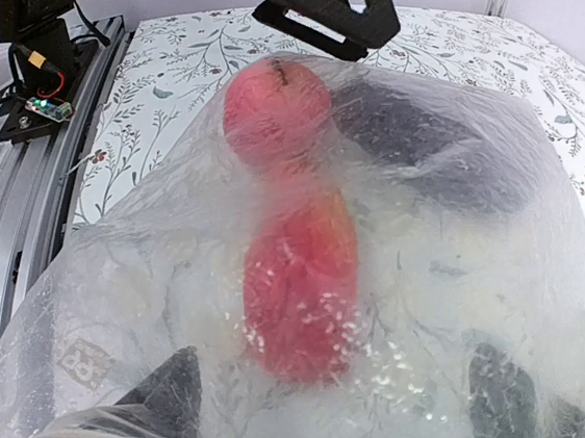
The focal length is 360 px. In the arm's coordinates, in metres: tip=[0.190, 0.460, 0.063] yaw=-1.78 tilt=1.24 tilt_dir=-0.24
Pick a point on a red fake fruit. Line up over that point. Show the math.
Red fake fruit: pixel (294, 318)
Where the gripper would land: (322, 402)
Error right in the image ~ -0.013 m
Error up in the image ~ 0.031 m
Image right, in the arm's axes = (cos(yaw), sin(yaw)) = (cos(-1.78), sin(-1.78)) = (-0.208, -0.978)
Image up, in the arm's axes = (-sin(yaw), cos(yaw)) = (0.978, -0.208)
Move = error right * image right + error up * image up = -0.013 * (-0.208, -0.978) + 0.031 * (0.978, -0.208) = (0.033, 0.006) m
New position = tip + move = (0.190, 0.460) + (0.033, 0.006) = (0.223, 0.466) m
Distance to move = sqrt(0.033**2 + 0.006**2) = 0.034 m
Already lined up (within 0.02 m)? 0.034 >= 0.02, so no
